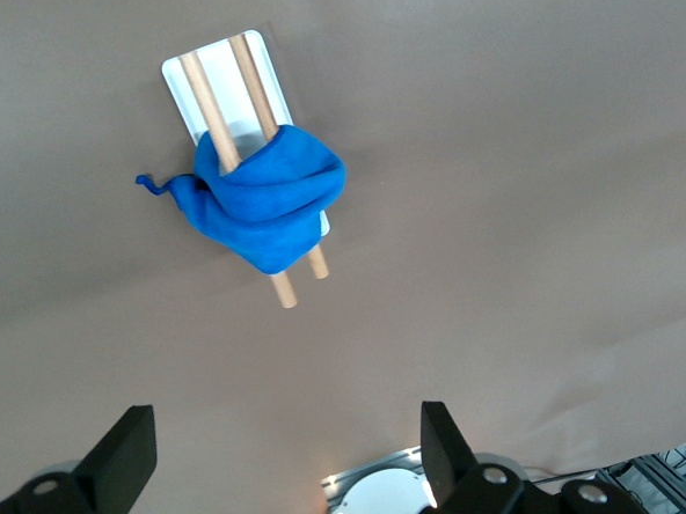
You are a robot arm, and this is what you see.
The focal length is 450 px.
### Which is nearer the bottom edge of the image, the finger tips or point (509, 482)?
Point (509, 482)

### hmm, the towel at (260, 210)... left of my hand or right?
Left

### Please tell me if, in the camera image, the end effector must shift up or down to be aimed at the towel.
Up

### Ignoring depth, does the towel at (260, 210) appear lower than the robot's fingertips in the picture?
No

